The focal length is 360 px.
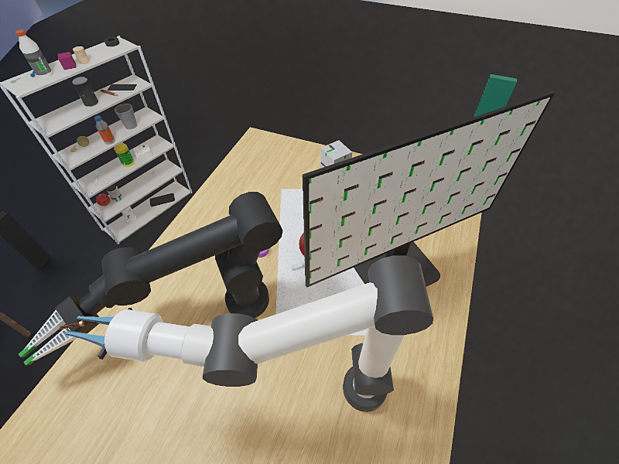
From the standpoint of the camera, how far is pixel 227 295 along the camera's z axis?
3.322 feet

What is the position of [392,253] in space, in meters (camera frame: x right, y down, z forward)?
(0.233, 0.060, 1.021)

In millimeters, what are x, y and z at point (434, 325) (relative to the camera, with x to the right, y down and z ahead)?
(340, 256, 991)

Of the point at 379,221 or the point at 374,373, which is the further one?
the point at 379,221

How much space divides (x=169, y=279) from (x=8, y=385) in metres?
1.326

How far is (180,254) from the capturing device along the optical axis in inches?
31.37

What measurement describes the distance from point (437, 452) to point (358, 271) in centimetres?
48.4

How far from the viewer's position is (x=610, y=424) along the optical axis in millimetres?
1603

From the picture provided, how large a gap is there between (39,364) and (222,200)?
4.453ft

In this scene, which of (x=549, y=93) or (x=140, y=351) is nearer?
(x=140, y=351)

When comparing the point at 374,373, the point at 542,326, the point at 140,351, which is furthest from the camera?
the point at 542,326

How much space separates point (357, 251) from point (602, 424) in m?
1.585

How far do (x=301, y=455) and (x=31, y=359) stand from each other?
629 millimetres

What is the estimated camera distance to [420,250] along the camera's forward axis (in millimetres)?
1136

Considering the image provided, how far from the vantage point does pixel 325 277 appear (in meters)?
0.915

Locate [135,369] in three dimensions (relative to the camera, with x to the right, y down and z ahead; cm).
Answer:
(-44.0, 34.8, 92.2)

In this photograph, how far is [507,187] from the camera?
8.335 feet

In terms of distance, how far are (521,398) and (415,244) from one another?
3.606 ft

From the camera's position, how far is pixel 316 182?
0.645 meters

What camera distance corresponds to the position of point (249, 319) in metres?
0.569

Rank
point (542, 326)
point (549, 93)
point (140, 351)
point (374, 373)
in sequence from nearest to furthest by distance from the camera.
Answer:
point (140, 351) → point (374, 373) → point (549, 93) → point (542, 326)

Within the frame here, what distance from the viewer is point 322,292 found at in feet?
3.464
